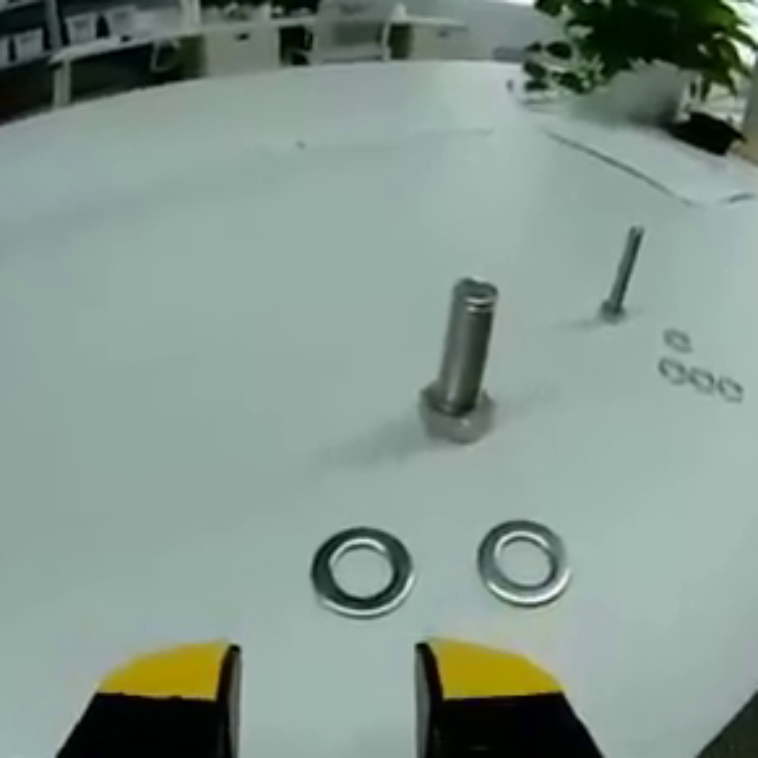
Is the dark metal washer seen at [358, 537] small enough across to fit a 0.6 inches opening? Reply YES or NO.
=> NO
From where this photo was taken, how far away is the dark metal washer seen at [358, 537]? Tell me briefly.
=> The camera is separated from the dark metal washer seen at [358, 537] by 7.9 inches.
